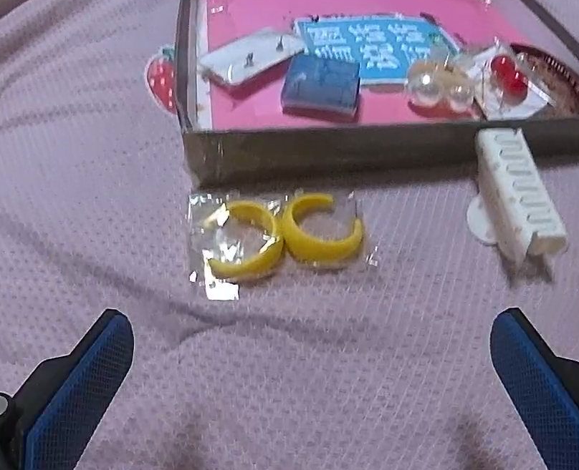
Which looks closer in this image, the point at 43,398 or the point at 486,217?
the point at 43,398

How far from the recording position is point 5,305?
17.7cm

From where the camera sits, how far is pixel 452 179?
235 millimetres

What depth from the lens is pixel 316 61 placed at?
0.245m

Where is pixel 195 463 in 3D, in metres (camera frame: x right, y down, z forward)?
(-0.037, 0.088, 0.151)

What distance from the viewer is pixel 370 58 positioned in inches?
11.33

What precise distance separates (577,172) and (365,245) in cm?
16.3

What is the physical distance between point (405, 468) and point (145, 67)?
0.273 m

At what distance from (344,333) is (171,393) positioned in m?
0.076

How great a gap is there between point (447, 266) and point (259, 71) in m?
0.158

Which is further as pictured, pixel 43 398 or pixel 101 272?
pixel 101 272

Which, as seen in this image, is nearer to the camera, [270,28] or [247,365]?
[247,365]

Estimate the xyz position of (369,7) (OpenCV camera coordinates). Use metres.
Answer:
(0.067, -0.192, 0.334)

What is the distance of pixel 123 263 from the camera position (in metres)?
0.193

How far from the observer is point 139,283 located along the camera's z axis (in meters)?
0.188

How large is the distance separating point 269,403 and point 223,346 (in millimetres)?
30

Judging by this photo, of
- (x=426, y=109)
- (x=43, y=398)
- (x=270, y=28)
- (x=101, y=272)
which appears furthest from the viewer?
(x=270, y=28)

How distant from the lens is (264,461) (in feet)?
0.503

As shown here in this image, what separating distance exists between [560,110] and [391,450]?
233 mm

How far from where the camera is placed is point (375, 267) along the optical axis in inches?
7.97

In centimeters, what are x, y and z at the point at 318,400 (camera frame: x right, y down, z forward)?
(1.1, 6.6, 16.8)

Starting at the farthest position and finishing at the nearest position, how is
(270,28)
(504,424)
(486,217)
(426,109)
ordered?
(270,28)
(426,109)
(486,217)
(504,424)

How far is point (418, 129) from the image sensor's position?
20.6cm
